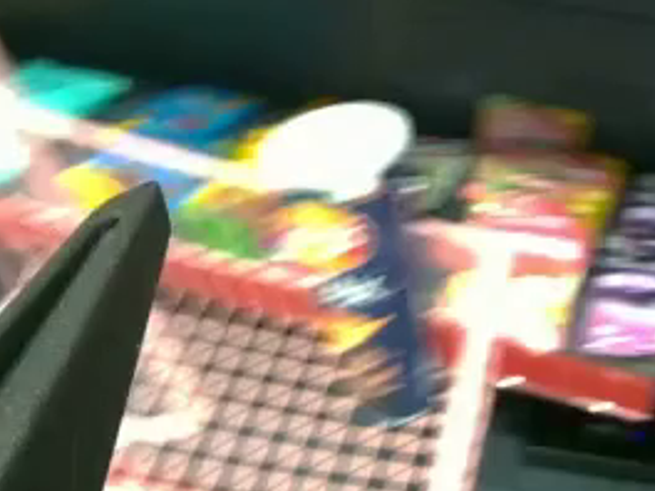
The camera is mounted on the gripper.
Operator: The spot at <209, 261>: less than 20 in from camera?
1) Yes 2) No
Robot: 2
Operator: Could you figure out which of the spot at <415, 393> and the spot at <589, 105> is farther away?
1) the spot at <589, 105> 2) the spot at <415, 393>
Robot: 1
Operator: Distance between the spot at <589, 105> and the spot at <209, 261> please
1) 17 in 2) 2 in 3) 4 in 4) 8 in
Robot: 1
